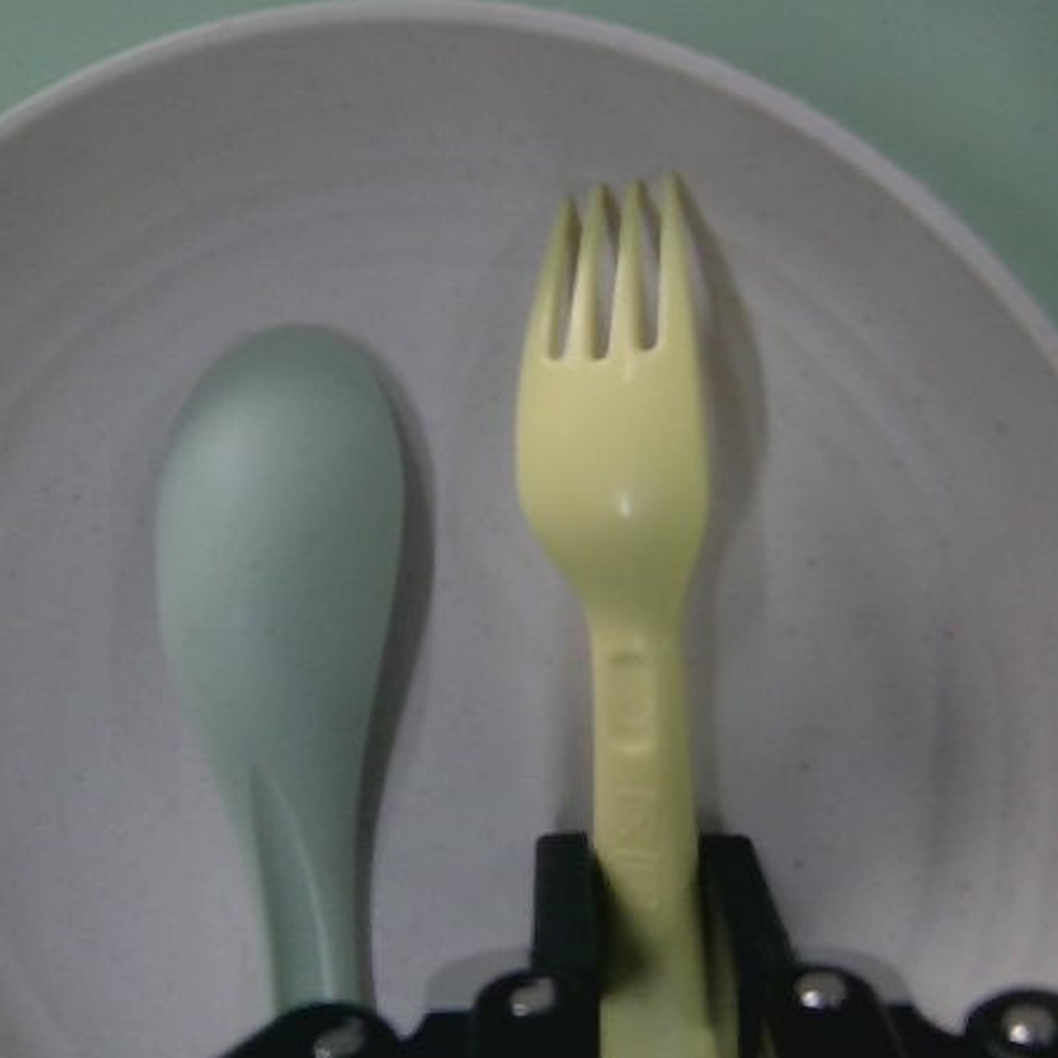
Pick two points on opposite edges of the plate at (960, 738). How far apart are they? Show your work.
Actual size ≈ 12.5 cm
Opposite edges: (483, 4), (514, 946)
Size in pixels = sqrt((514 - 483)^2 + (946 - 4)^2) = 943 px
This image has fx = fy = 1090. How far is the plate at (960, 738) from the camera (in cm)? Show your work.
Depth = focal length * actual size / size in pixels = 1090 * 12.5 / 943 = 14.4 cm
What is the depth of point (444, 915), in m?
0.157
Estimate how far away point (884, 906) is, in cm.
15.0
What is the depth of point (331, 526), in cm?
14.6
